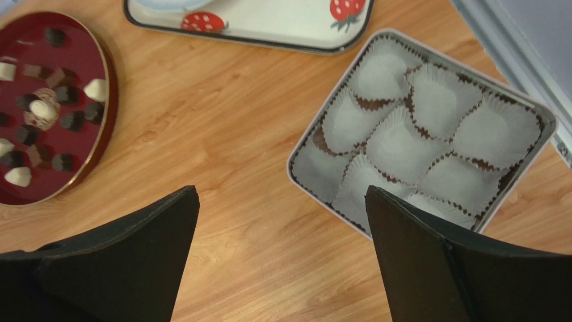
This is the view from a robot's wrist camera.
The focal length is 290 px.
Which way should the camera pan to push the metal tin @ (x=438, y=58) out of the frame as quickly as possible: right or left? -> left
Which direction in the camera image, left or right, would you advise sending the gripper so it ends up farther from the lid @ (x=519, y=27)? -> left
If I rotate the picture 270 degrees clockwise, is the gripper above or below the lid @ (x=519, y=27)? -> below
